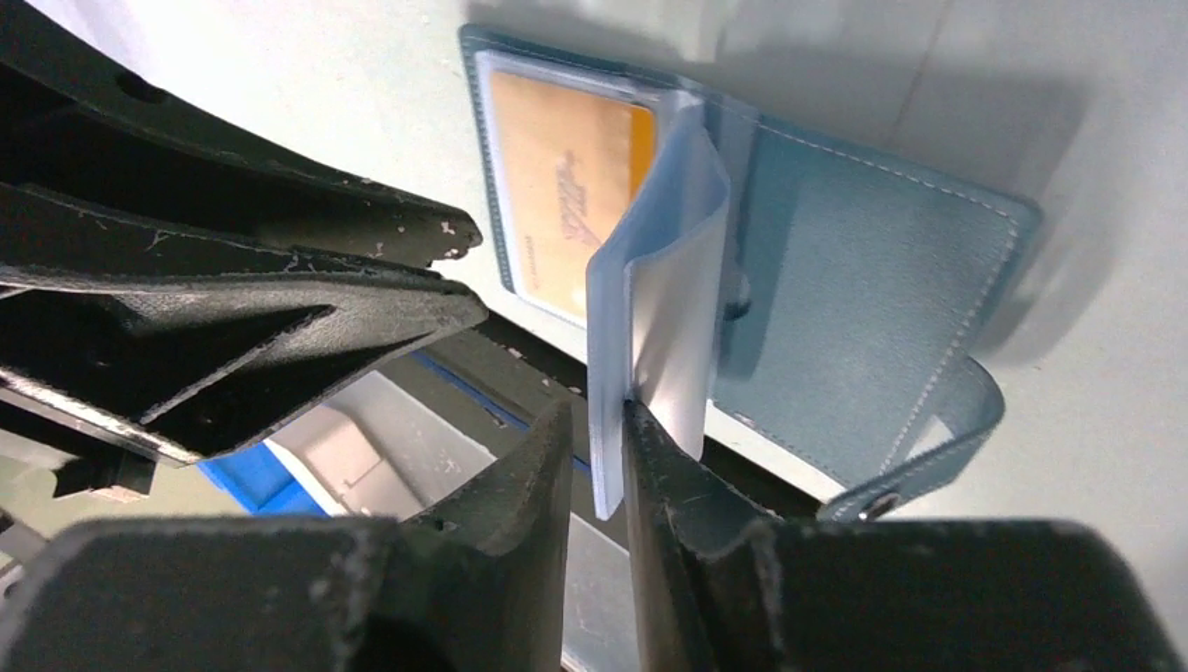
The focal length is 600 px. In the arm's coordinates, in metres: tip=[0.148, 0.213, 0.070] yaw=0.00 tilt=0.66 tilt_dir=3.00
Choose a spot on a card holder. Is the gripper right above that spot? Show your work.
Card holder: at (872, 248)
Where the gripper would land: (716, 285)
Offset right in the image ≈ 0.037 m
Offset up in the image ≈ 0.031 m
Image right, in the arm's axes = (cos(yaw), sin(yaw)) = (cos(0.00), sin(0.00)) = (1.000, 0.000)
Image up, in the arm's axes = (-sin(yaw), cos(yaw)) = (0.000, 1.000)
Move = offset right × image right + offset up × image up = 0.037 × (1.000, 0.000) + 0.031 × (0.000, 1.000) = (0.037, 0.031) m
Target = tip + move = (0.148, 0.213) + (0.037, 0.031) = (0.185, 0.244) m
Distance to move = √(0.037² + 0.031²) = 0.048 m
Lined up (within 0.02 m)? 0.048 ≥ 0.02, so no
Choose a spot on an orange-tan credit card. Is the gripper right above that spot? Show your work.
Orange-tan credit card: at (575, 136)
Where the gripper would land: (716, 285)
Offset right in the image ≈ -0.047 m
Offset up in the image ≈ 0.036 m
Image right, in the arm's axes = (cos(yaw), sin(yaw)) = (cos(0.00), sin(0.00)) = (1.000, 0.000)
Image up, in the arm's axes = (-sin(yaw), cos(yaw)) = (0.000, 1.000)
Move = offset right × image right + offset up × image up = -0.047 × (1.000, 0.000) + 0.036 × (0.000, 1.000) = (-0.047, 0.036) m
Target = tip + move = (0.148, 0.213) + (-0.047, 0.036) = (0.101, 0.249) m
Distance to move = √((-0.047)² + 0.036²) = 0.059 m
Lined up (within 0.02 m)? 0.059 ≥ 0.02, so no
